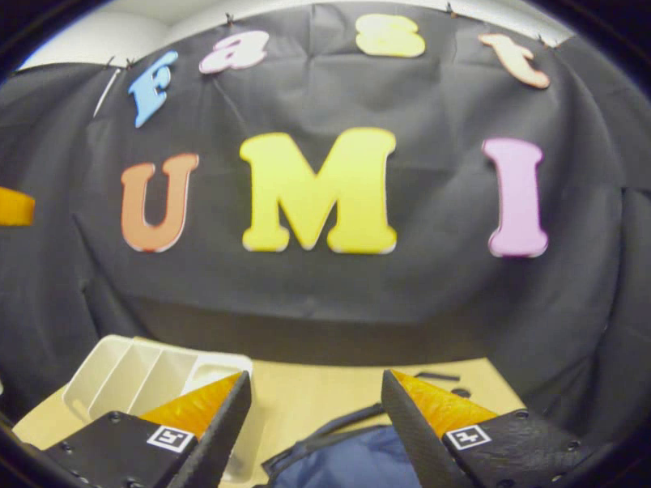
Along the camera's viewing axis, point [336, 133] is 564 millimeters out.
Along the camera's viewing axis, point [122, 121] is 622 millimeters out.
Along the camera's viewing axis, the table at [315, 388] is 525 millimeters out.
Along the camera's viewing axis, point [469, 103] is 504 millimeters out.
